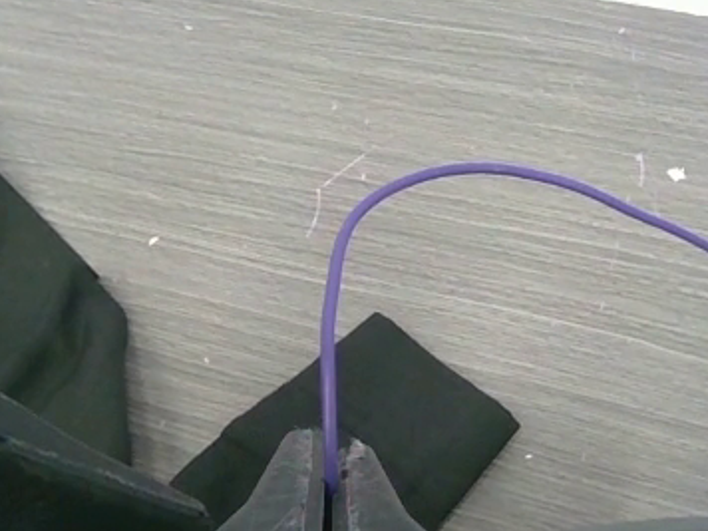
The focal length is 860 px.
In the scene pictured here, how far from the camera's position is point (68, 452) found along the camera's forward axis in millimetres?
170

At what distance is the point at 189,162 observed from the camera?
1.531 feet

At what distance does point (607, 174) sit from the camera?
432 millimetres

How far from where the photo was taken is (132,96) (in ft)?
1.63

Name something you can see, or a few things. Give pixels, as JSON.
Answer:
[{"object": "cable", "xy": [553, 179]}]

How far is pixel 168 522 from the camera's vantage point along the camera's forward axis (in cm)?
18.5

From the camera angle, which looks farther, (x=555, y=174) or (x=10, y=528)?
(x=555, y=174)

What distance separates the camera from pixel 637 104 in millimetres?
452

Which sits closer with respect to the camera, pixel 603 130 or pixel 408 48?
pixel 603 130

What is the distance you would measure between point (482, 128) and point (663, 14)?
12.2 cm

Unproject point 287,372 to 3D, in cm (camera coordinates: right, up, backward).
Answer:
(-3.1, -5.0, -39.6)

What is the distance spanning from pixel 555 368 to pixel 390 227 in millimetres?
108

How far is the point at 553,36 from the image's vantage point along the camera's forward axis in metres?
0.48

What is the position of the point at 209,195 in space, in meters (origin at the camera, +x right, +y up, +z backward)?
(-0.075, 0.035, -0.453)

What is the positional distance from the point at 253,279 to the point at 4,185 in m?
0.15

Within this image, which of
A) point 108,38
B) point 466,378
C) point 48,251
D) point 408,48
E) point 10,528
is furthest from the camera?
point 108,38

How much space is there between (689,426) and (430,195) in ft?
0.54

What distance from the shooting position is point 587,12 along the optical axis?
48.7cm
